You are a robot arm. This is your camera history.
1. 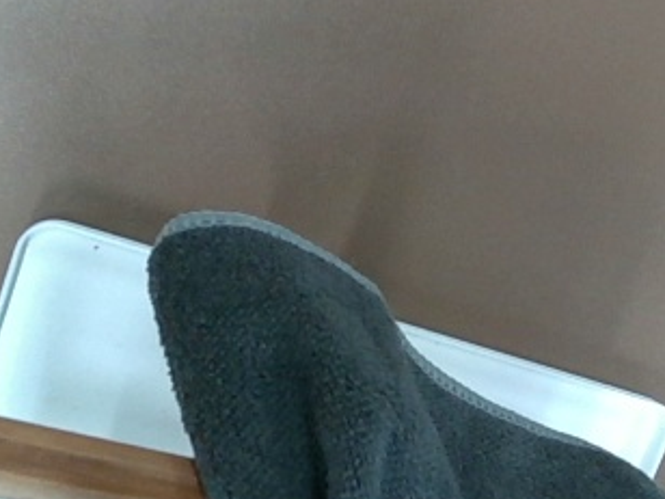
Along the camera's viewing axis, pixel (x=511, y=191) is 28.1 cm out.
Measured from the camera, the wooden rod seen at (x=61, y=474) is 15.8 cm away.
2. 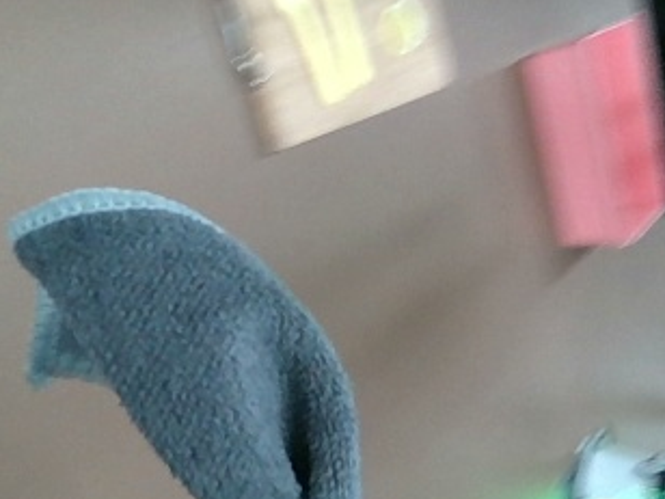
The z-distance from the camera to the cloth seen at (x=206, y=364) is 15.3 cm.
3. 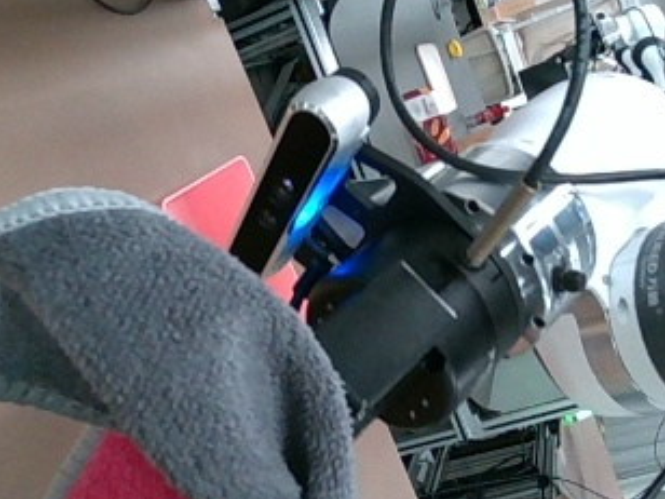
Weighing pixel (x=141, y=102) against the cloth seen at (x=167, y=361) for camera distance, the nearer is the cloth seen at (x=167, y=361).
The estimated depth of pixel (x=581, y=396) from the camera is 40.7 cm.
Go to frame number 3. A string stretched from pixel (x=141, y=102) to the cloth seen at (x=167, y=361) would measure 100.1 cm.
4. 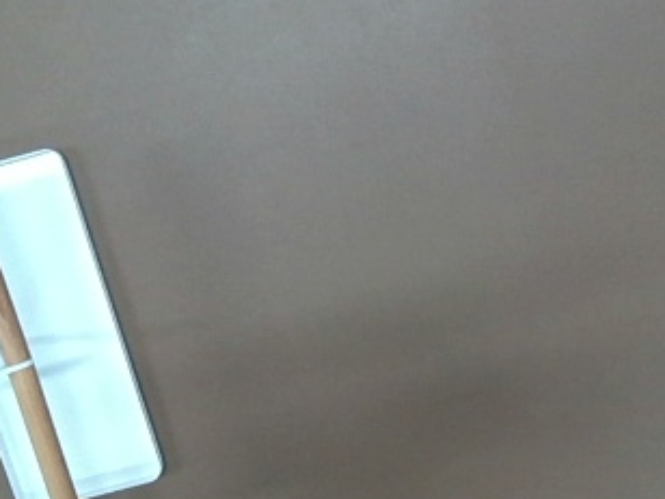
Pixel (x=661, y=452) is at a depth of 58.9 cm.
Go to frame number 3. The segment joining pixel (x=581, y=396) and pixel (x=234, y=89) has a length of 110.1 cm.
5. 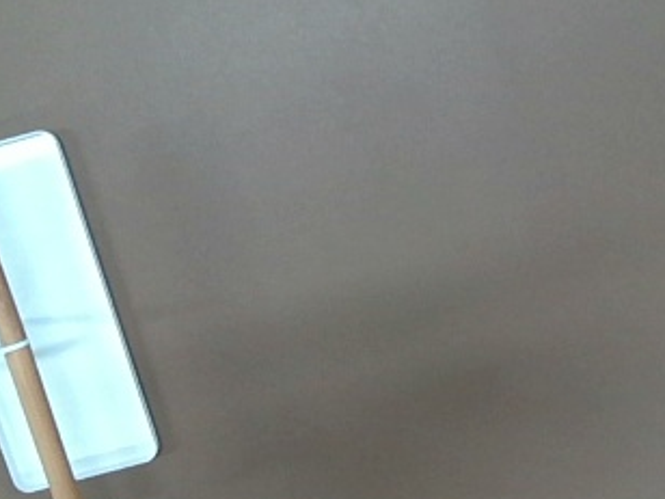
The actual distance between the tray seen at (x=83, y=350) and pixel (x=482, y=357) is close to 27.9 cm.
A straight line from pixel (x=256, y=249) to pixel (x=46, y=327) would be 15.4 cm long.
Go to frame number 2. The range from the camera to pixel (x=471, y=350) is 107.5 cm.
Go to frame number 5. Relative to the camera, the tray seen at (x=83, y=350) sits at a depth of 58.6 cm.
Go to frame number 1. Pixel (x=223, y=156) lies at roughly 25.5 cm from the camera.
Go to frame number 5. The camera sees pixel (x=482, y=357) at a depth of 58.8 cm.
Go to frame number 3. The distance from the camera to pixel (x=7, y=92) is 86.2 cm.
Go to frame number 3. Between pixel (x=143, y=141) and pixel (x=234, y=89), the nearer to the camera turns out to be pixel (x=143, y=141).
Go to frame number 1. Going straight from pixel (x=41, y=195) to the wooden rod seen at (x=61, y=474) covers 10.8 cm.
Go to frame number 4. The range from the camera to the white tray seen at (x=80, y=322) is 57.9 cm.
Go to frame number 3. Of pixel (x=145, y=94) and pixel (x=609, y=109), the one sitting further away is pixel (x=145, y=94).
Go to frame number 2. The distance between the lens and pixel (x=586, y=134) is 126.7 cm.
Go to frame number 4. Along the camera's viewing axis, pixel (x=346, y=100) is 55.9 cm out.
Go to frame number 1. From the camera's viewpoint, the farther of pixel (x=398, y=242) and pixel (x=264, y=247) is pixel (x=398, y=242).
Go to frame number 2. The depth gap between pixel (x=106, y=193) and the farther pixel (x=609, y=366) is 129.8 cm.
